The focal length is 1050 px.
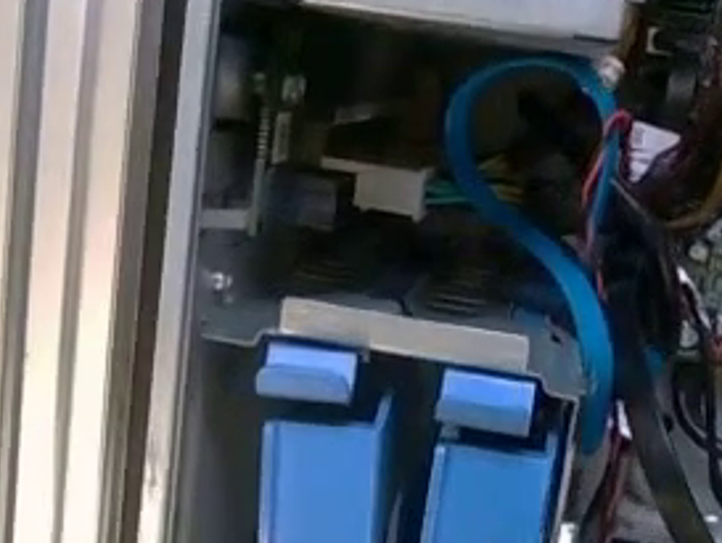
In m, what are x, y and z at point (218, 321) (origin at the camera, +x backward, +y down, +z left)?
(-0.192, 0.009, 0.025)

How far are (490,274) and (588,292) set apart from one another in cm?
2.2

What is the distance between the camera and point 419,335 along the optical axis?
182 millimetres

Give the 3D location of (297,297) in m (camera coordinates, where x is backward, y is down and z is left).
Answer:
(-0.187, 0.005, 0.011)

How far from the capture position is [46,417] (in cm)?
37.7

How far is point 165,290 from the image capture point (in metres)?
0.18

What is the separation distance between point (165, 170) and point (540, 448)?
0.08 meters

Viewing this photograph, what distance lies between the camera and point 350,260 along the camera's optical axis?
221mm

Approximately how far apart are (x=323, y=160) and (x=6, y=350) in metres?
0.19

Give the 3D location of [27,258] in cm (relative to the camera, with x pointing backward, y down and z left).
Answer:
(-36.8, -0.5, 11.3)

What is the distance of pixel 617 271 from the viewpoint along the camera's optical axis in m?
0.23

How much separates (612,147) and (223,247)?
3.33 inches

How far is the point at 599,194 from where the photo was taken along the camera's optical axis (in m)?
0.22

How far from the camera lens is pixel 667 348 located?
0.772 ft

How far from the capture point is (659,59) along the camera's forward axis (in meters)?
0.28

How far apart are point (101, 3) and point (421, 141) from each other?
0.15 m

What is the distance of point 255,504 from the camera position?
247 millimetres
